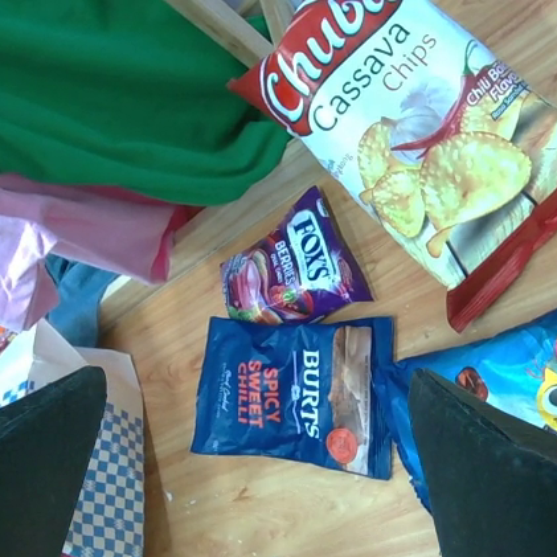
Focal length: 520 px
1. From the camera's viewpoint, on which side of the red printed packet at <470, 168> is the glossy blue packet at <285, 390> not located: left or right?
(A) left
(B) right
B
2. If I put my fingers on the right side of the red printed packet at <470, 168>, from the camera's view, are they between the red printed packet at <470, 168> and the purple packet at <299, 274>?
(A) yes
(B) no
B
